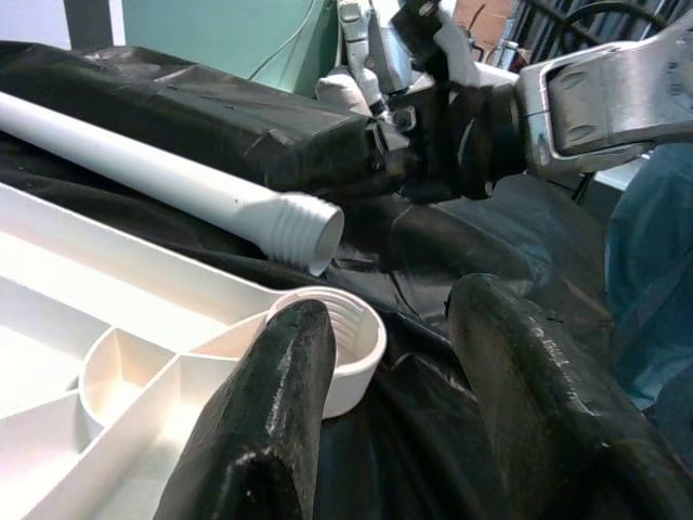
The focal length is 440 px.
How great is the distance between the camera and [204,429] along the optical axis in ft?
0.205

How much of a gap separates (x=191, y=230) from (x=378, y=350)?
6.73 inches

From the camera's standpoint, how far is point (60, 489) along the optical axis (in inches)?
4.90

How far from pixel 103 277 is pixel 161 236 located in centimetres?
5.9

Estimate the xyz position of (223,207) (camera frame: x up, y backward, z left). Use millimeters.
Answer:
(34, -288, 84)

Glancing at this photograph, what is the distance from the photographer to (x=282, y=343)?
0.246 feet

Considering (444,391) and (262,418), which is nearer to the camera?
(262,418)

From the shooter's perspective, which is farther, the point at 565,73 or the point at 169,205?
the point at 169,205

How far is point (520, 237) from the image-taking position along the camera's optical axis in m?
0.402

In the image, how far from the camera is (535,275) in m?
0.340

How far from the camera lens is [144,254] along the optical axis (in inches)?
9.39

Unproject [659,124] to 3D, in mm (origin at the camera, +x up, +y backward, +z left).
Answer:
(60, -194, -138)

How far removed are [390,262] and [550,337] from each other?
252 millimetres

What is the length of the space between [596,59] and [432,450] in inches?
7.78

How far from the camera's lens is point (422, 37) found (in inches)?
8.56

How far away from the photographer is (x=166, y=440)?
167mm

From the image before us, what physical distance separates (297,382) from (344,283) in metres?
0.225

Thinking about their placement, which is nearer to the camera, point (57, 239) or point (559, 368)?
point (559, 368)

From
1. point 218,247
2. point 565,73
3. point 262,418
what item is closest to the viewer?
point 262,418

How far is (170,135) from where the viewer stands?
37.6 cm

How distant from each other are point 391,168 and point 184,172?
0.500 ft

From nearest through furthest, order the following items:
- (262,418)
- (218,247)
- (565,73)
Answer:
(262,418)
(565,73)
(218,247)

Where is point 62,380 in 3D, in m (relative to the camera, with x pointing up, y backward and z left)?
(-0.053, -0.187, 0.125)
